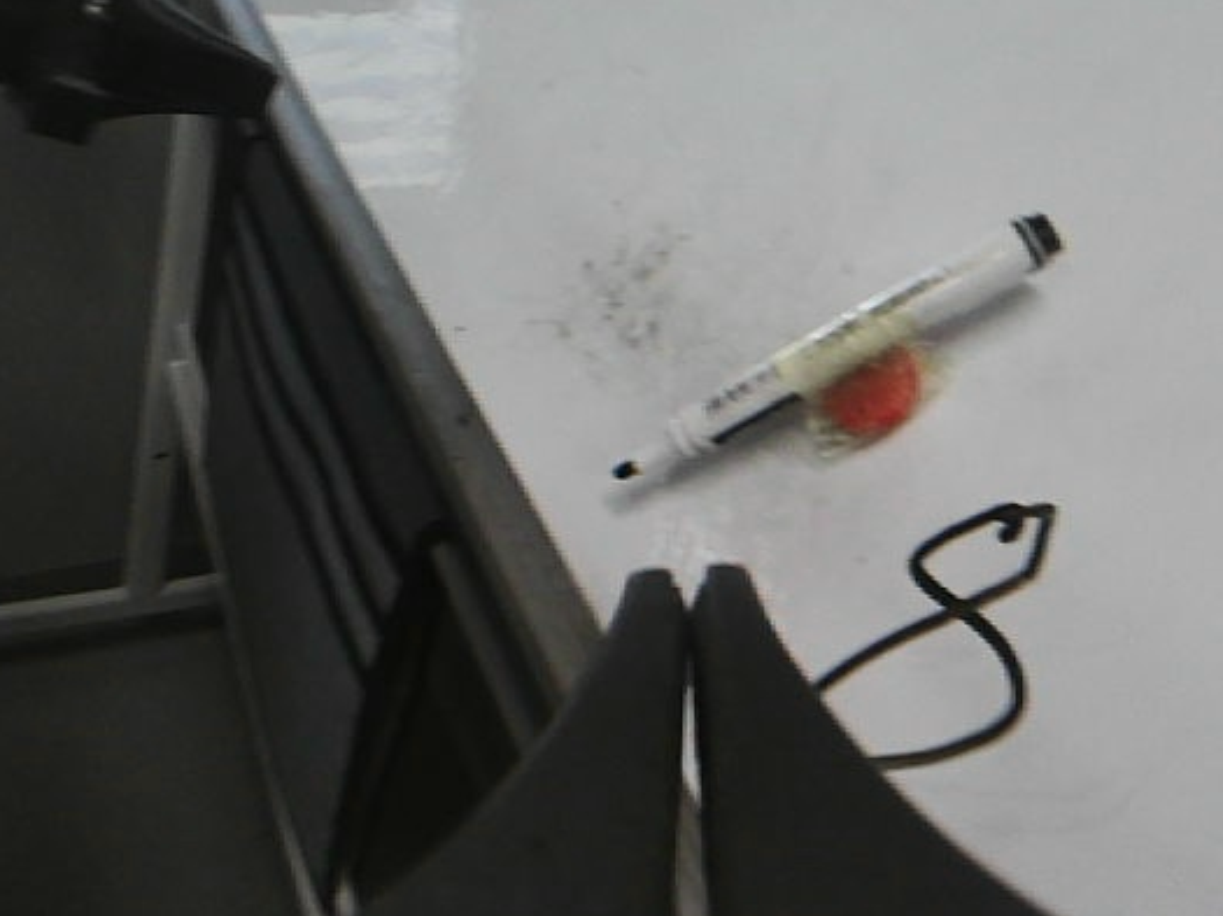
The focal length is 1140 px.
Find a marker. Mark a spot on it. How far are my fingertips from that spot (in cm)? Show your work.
Where the fingertips would meet: at (698, 649), depth ≈ 11.7 cm
Marker: at (965, 283), depth ≈ 31.5 cm
Forward = object depth − fingertip depth = 31.5 − 11.7 = 19.8 cm
Right of the fingertips ≈ 7.5 cm
Down from the fingertips ≈ -4.7 cm
Distance = √(forward² + right² + down²) = √(19.8² + 7.5² + (-4.7)²) = 21.7 cm
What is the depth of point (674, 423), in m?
0.344
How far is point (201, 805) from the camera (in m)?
1.143
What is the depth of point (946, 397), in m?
0.313
